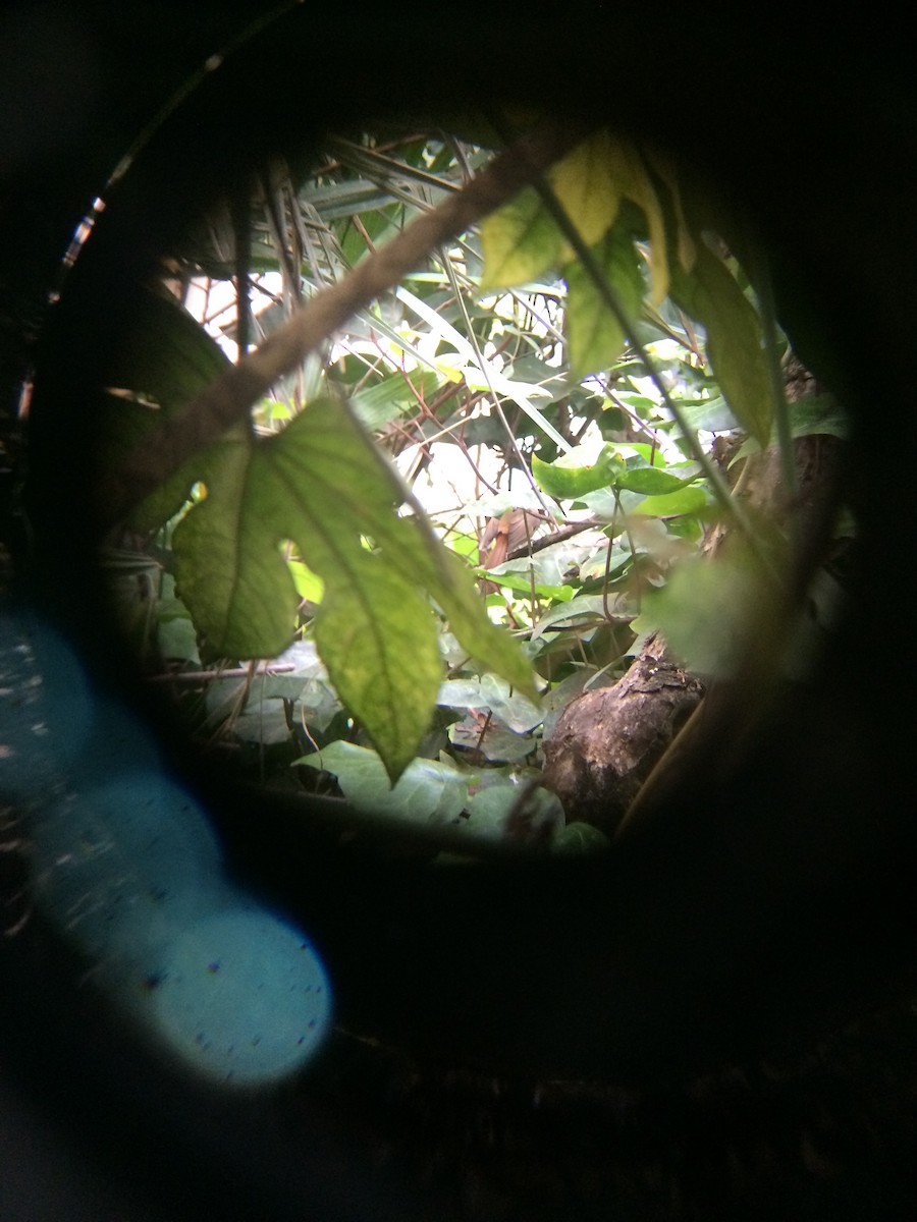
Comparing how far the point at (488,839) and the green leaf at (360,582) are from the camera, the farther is the point at (488,839).
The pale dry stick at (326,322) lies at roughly 24.4 centimeters from the camera.
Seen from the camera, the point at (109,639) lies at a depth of 28.9 centimeters.
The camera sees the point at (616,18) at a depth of 22.5 centimeters.
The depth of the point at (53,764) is 26.9 centimeters.
